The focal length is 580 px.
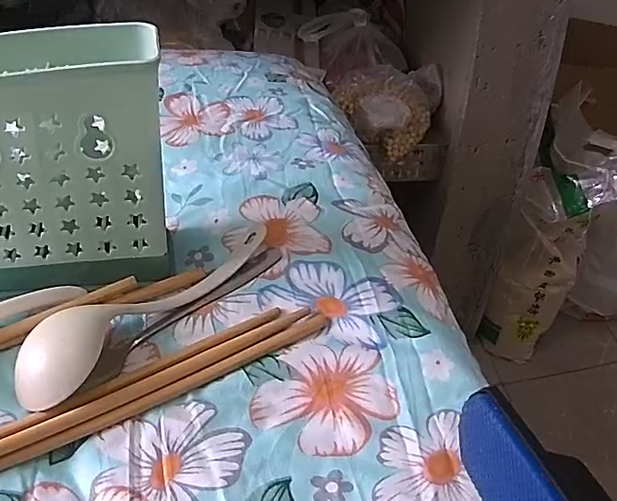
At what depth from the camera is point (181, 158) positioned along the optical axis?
411mm

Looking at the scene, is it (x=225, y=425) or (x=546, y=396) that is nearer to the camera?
(x=225, y=425)

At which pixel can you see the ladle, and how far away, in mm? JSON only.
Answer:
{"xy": [60, 358], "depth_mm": 249}

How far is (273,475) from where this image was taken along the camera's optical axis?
242 mm

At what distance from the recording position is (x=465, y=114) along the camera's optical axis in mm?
701

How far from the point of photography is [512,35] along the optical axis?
0.64 meters

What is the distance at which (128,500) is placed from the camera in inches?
8.77

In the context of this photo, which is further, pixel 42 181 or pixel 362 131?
pixel 362 131

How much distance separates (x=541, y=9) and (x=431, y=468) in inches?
23.20

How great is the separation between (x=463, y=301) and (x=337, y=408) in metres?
0.68

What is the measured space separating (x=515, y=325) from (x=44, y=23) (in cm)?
93.5

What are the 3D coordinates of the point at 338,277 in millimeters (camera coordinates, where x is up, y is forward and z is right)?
(-16, 333, 17)

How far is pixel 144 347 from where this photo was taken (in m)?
0.29

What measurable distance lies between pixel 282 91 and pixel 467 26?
292mm

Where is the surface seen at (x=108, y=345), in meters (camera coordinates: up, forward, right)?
(-0.050, 0.285, -0.103)

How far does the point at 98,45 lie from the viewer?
0.934ft

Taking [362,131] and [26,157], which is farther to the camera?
[362,131]

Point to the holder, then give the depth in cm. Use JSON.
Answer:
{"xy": [8, 174], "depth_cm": 26.2}

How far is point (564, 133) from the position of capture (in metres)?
0.82
